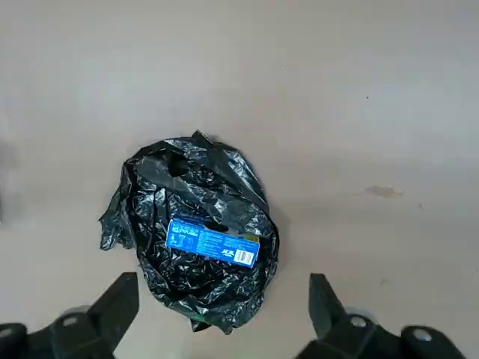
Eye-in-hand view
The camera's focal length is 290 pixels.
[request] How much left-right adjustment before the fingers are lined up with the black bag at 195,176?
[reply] Approximately 76 mm left.
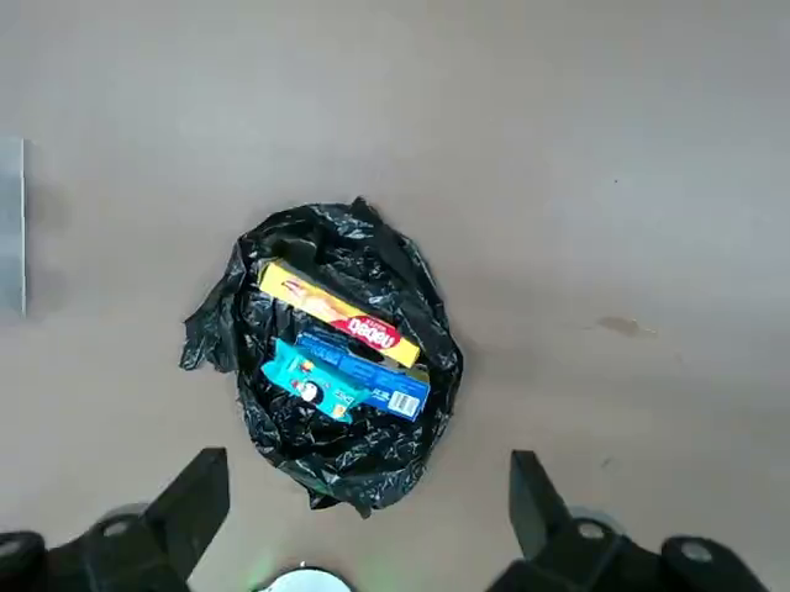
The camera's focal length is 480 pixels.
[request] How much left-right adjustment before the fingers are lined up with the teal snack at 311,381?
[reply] Approximately 100 mm left.
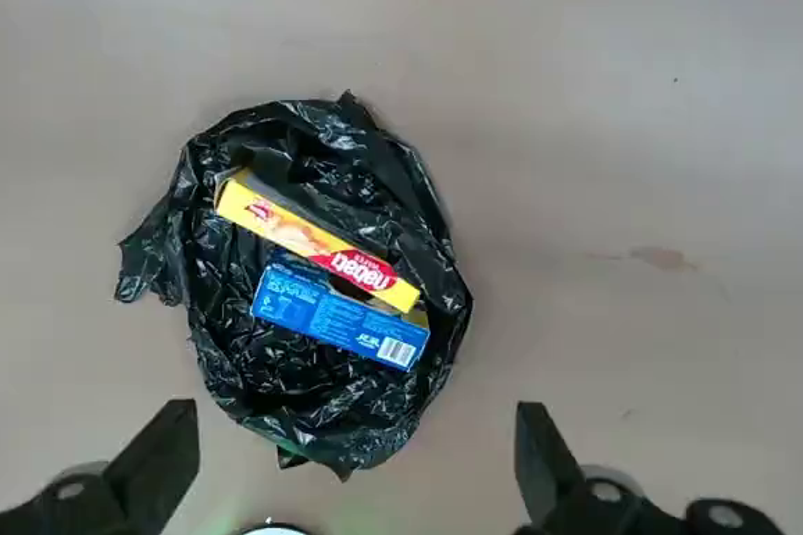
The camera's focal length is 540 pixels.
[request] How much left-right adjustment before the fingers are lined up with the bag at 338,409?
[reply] Approximately 53 mm left.
